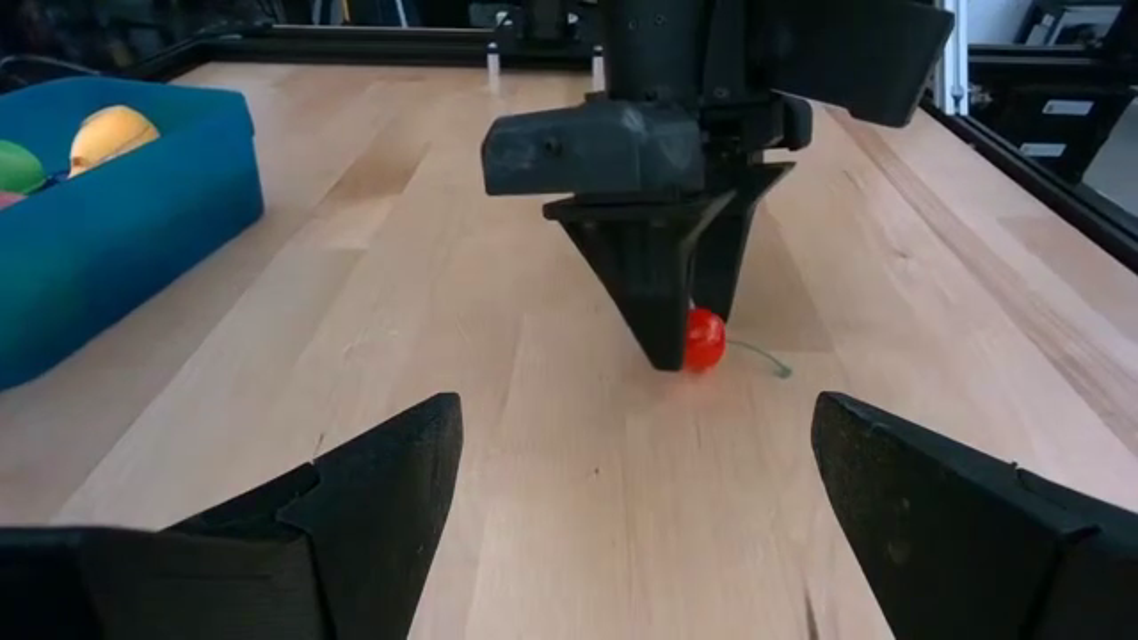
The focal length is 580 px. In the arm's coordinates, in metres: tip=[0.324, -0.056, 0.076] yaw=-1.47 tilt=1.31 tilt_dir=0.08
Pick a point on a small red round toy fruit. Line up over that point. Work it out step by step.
Small red round toy fruit: at (705, 347)
Spot straight below the gripper: below the image
Error right in the image ≈ 0.045 m
Error up in the image ≈ 0.106 m
Image right, in the arm's axes = (cos(yaw), sin(yaw)) = (cos(-1.47), sin(-1.47)) = (0.101, -0.995)
Image up, in the arm's axes = (-sin(yaw), cos(yaw)) = (0.995, 0.101)
Move = error right × image right + error up × image up = 0.045 × (0.101, -0.995) + 0.106 × (0.995, 0.101) = (0.110, -0.034) m
New position = tip + move = (0.324, -0.056) + (0.110, -0.034) = (0.434, -0.090) m
Distance to move = √(0.110² + (-0.034)²) = 0.115 m
Lined up before the move (within 0.02 m)? 0.115 ≥ 0.02, so no
